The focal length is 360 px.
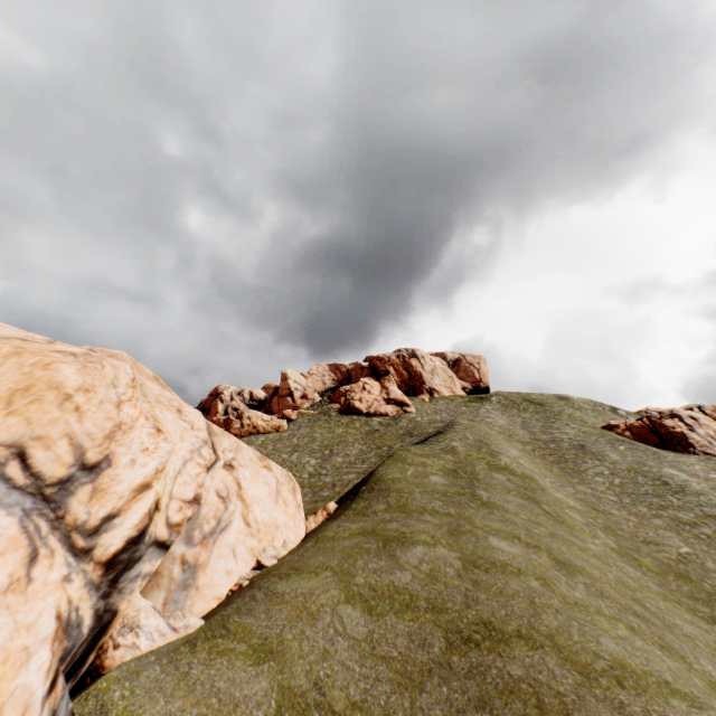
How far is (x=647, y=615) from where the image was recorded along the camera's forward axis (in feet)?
39.3

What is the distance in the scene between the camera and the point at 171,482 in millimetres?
10508

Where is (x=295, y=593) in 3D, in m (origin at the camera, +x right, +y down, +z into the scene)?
(-1.91, 7.24, 11.00)

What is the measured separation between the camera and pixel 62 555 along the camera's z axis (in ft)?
23.2

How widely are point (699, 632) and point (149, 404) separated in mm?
20523

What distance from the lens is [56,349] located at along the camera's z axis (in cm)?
910

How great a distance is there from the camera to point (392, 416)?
5784 centimetres

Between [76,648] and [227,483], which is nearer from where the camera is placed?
[76,648]

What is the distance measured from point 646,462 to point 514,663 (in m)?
34.9

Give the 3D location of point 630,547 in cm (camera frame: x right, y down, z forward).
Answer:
(1453, 1011, 1909)

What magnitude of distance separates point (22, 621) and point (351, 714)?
6631 millimetres

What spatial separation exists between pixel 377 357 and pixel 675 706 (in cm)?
6354

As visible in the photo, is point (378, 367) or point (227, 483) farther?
point (378, 367)

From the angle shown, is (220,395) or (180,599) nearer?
(180,599)

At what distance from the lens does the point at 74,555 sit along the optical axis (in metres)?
7.32

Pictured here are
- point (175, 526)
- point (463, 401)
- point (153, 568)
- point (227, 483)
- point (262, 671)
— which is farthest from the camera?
point (463, 401)

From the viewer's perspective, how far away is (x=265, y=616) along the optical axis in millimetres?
10180

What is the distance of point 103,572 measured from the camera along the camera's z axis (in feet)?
25.6

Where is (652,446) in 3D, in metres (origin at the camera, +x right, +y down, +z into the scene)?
(36.05, 10.88, 43.78)

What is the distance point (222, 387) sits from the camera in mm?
72938

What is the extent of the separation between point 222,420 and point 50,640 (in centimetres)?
5649

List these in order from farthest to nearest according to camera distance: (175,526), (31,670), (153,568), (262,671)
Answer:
(175,526) > (153,568) > (262,671) > (31,670)

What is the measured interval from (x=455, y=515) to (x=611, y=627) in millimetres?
7064
